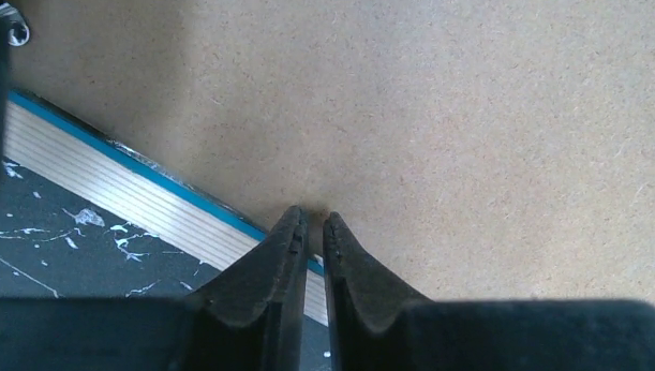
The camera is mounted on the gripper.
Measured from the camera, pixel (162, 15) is 12 cm away.
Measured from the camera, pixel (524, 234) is 17 cm away.
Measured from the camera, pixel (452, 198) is 16 cm away.
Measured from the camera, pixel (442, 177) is 15 cm away.
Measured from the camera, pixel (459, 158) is 15 cm away.
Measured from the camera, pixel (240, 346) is 5 cm away.
